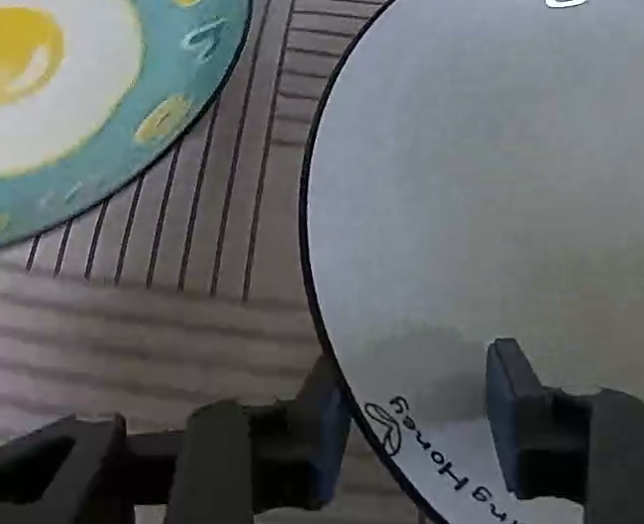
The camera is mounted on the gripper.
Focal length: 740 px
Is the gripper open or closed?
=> It is open.
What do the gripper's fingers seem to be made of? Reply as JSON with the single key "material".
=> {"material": "plastic"}
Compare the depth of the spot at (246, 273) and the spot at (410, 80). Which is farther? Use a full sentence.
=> From the camera's viewpoint, the farther of the spot at (246, 273) and the spot at (410, 80) is the spot at (246, 273).
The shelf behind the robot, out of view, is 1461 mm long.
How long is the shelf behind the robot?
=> 1461 mm
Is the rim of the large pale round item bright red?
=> No, its rim is black.
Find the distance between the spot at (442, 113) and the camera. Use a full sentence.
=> The estimated depth of the spot at (442, 113) from the camera is 16.5cm.
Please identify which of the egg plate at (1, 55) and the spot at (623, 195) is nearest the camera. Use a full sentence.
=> Looking at the egg plate at (1, 55) and the spot at (623, 195), what sits nearer the lens is the spot at (623, 195).
